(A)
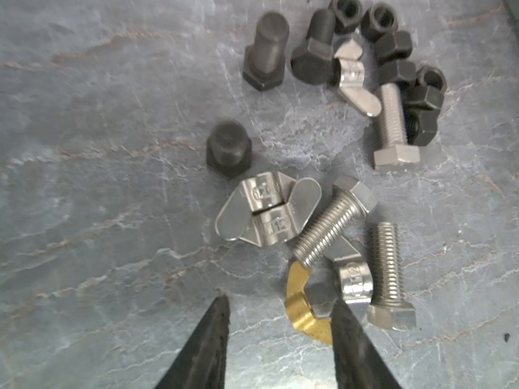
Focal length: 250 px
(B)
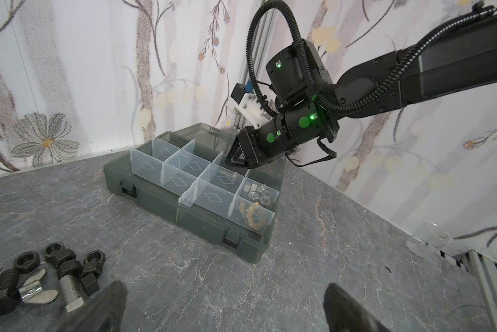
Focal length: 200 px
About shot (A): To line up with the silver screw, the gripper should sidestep right.
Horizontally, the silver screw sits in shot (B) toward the left.
